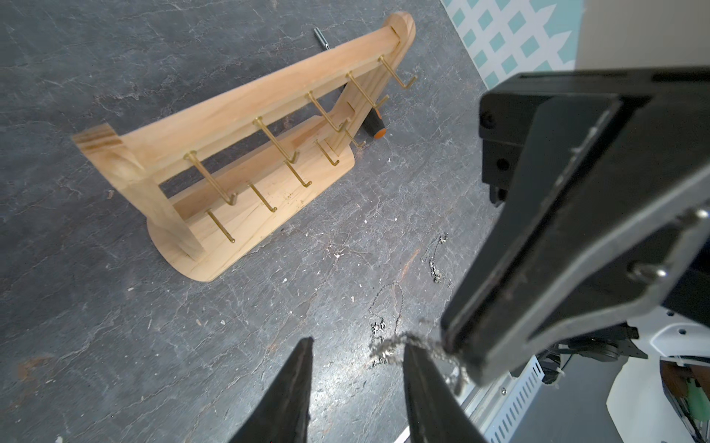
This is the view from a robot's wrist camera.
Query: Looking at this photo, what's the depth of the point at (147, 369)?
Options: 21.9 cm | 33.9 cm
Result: 21.9 cm
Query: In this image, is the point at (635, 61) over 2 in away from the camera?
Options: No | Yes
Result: Yes
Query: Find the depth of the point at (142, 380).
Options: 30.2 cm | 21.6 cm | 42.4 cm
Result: 21.6 cm
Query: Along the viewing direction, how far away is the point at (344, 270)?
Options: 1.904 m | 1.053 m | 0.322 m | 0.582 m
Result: 0.322 m
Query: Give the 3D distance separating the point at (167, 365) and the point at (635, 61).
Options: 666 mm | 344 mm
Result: 344 mm
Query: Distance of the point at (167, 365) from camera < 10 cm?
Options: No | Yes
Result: No
